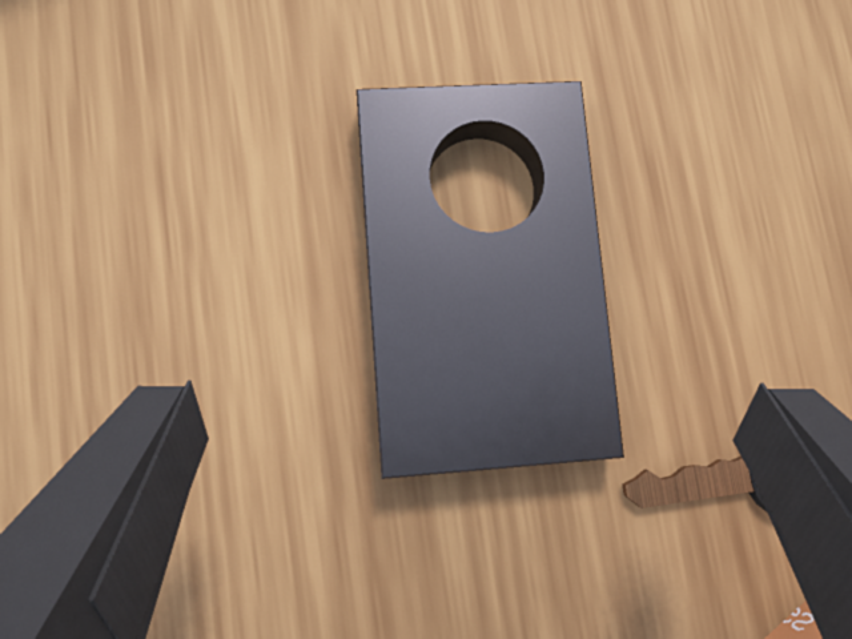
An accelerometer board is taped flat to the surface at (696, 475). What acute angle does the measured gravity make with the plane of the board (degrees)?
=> 90
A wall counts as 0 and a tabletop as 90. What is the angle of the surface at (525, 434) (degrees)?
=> 90
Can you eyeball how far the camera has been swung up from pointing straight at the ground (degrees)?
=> 8
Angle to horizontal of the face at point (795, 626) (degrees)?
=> 90
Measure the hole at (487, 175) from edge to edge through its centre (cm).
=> 3
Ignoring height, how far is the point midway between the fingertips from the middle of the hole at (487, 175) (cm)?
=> 5
